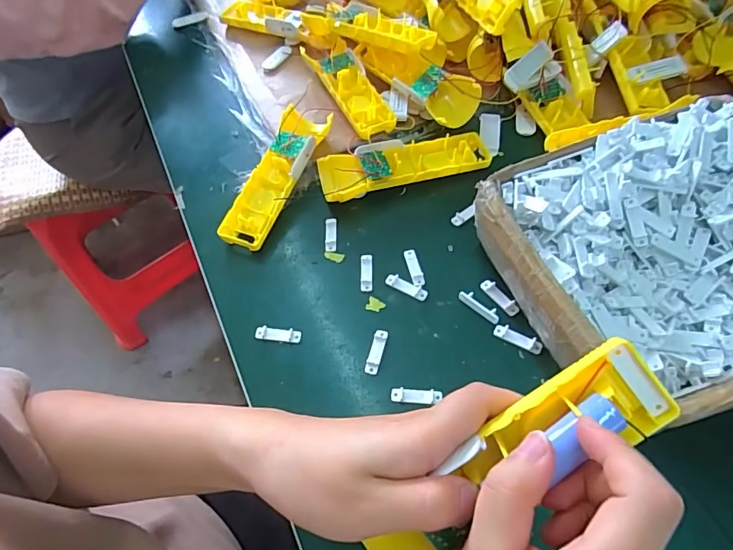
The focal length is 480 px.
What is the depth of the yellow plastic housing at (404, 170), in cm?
46.3
